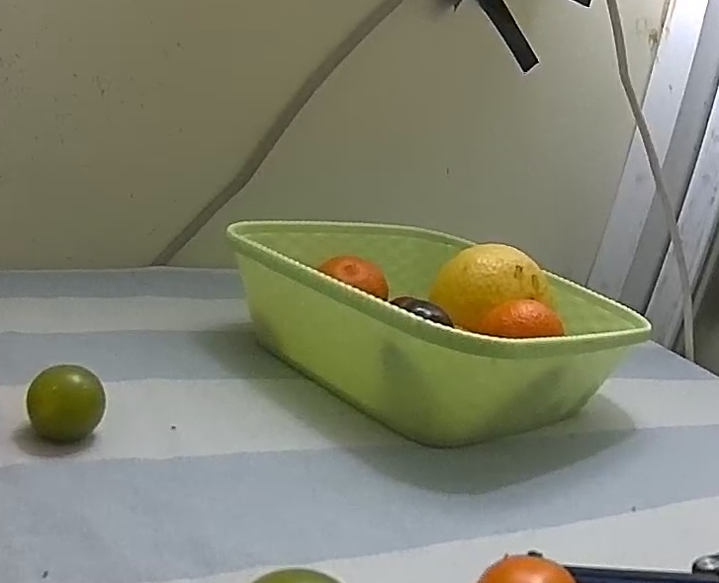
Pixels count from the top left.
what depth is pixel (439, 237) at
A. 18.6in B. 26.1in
A
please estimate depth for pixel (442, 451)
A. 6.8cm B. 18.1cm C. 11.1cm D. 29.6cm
D
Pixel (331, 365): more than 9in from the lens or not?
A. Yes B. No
A
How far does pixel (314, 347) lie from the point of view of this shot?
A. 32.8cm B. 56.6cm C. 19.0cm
A
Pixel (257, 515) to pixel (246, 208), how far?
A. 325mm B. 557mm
A
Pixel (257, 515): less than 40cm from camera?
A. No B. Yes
B
